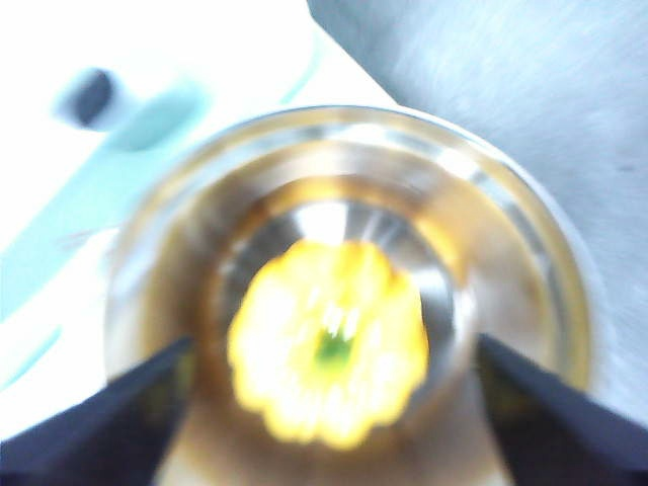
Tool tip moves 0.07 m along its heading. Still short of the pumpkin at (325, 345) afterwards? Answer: No
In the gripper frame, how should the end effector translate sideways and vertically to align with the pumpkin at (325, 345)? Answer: 0.003 m left, 0.024 m down
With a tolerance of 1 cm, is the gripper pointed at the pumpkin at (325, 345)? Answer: No
